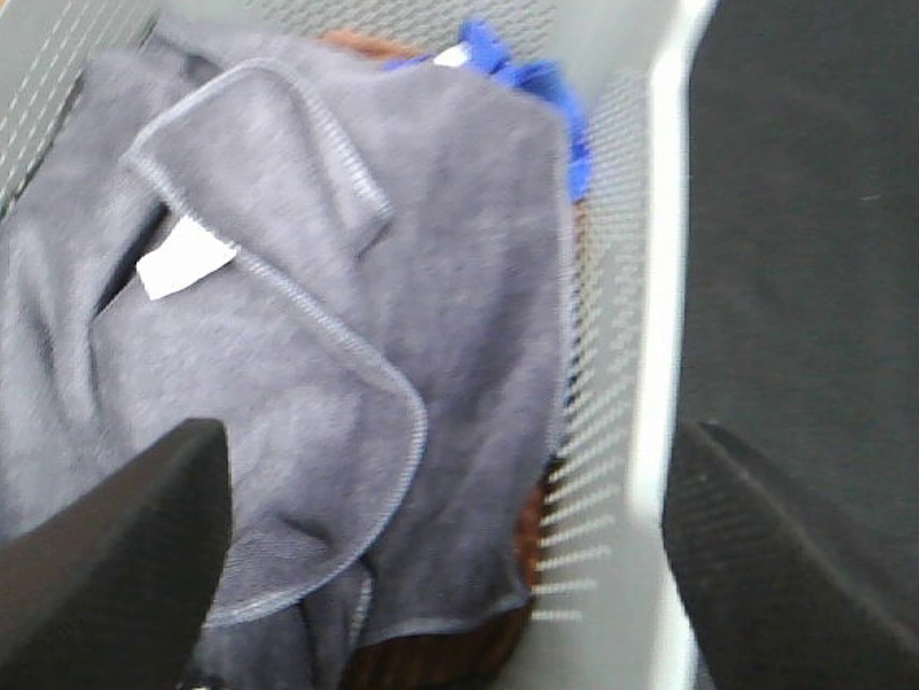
* **fingertips to the towel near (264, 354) along approach axis:** 0.203 meters.
* **lateral correction for the towel:** Left.
